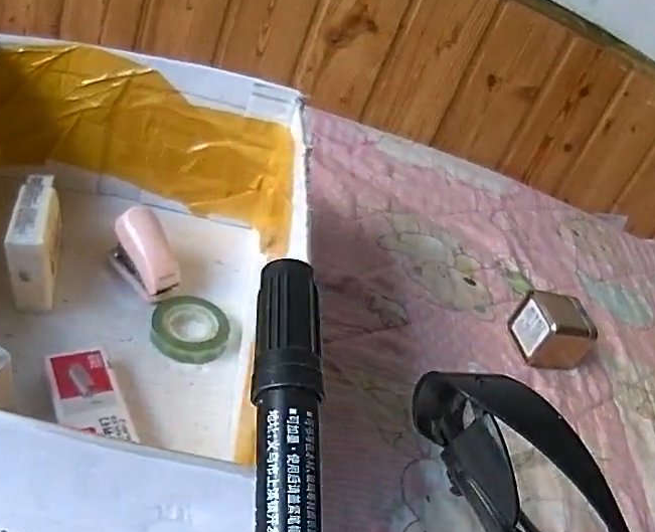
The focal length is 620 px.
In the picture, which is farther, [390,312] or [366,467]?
[390,312]

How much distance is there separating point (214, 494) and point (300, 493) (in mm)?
74

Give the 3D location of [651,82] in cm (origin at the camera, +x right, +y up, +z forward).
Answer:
(40.4, 25.5, 69.2)

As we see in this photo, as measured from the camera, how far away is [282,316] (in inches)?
5.41

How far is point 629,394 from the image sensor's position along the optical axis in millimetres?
501

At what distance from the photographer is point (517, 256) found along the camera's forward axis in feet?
1.98

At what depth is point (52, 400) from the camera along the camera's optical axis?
0.29 metres

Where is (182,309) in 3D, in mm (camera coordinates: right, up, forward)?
(-89, -25, 377)

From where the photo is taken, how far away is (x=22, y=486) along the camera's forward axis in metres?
0.18

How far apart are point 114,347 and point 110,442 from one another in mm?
191

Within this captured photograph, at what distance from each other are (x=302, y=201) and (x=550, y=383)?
11.00 inches

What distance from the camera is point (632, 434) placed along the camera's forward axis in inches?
17.93

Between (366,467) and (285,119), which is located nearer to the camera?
(366,467)

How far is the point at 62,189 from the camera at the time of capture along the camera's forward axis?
44.6 centimetres

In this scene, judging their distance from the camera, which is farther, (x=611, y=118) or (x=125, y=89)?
(x=611, y=118)

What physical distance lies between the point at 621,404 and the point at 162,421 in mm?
383

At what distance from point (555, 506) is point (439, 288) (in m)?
0.20

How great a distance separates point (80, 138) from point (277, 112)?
142 mm

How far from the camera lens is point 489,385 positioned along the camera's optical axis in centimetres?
14.8

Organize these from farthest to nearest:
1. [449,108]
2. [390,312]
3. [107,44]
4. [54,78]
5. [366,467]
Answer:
[449,108] → [107,44] → [390,312] → [54,78] → [366,467]

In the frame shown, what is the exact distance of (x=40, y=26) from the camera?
631 mm

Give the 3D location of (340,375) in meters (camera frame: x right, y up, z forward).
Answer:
(0.008, -0.069, 0.390)

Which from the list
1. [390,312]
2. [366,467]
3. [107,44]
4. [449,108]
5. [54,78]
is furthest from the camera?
[449,108]
